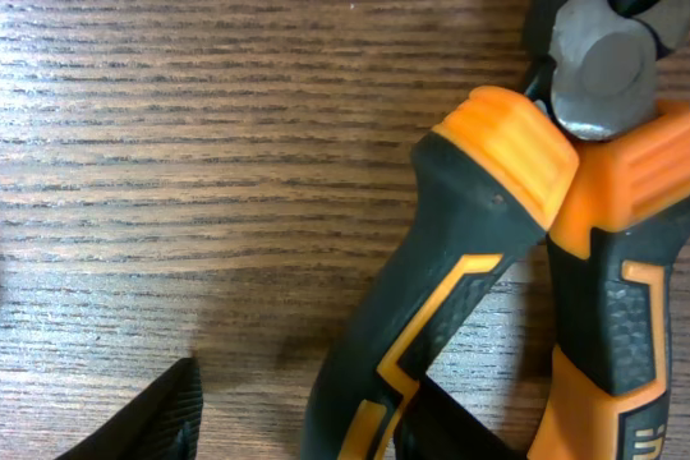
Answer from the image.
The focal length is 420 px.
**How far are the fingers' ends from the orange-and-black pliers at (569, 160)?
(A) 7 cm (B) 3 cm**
A

